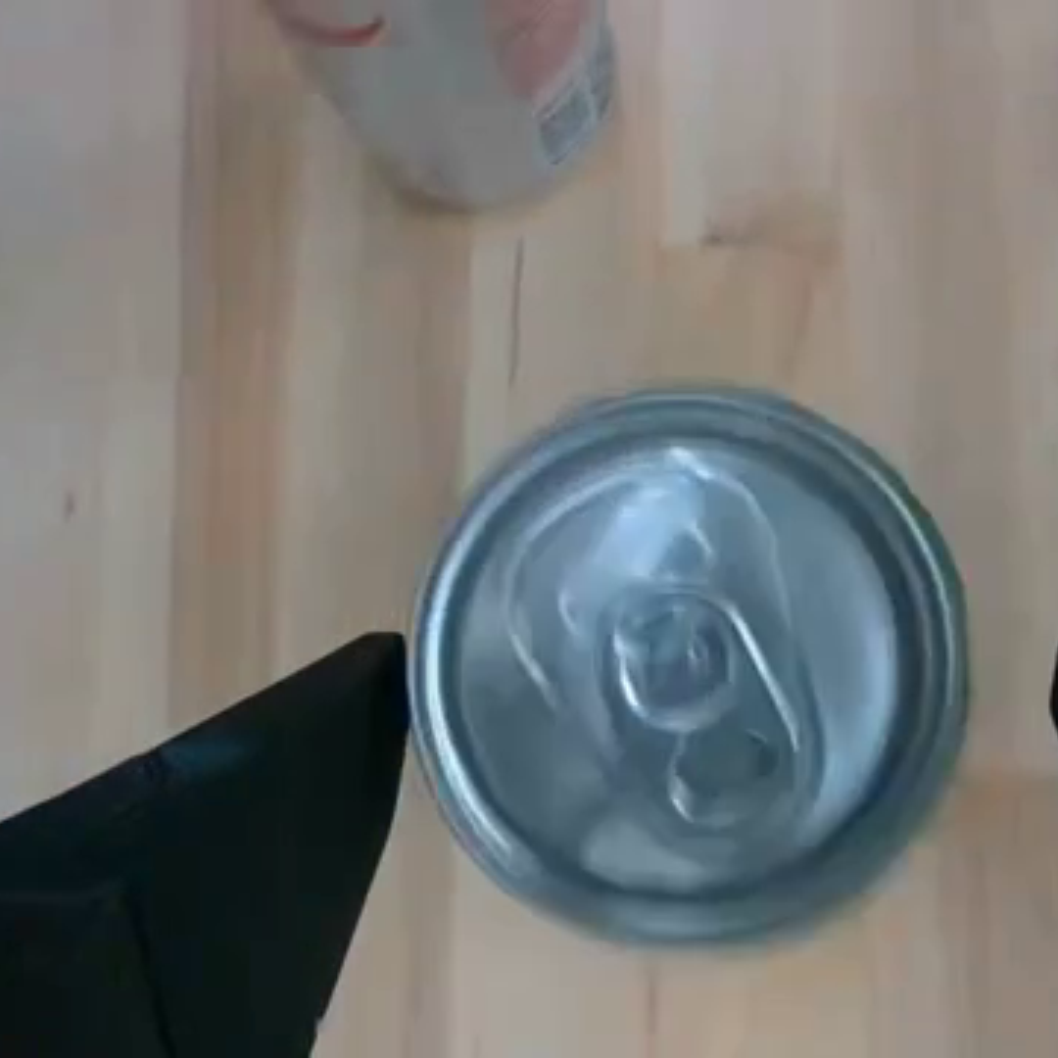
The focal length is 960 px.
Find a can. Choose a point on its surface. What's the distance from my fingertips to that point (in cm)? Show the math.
Where the fingertips would meet: pixel (760, 683), depth ≈ 10.9 cm
Can: pixel (689, 630), depth ≈ 10.2 cm
Ahead = object depth − fingertip depth = 10.2 − 10.9 = -0.7 cm
Right of the fingertips ≈ -0.8 cm
Down from the fingertips ≈ -0.7 cm
Straight-line distance = √(ahead² + right² + down²) = √((-0.7)² + (-0.8)² + (-0.7)²) = 1.3 cm
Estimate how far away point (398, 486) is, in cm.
22.3
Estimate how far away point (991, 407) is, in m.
0.216
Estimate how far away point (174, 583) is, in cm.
22.4
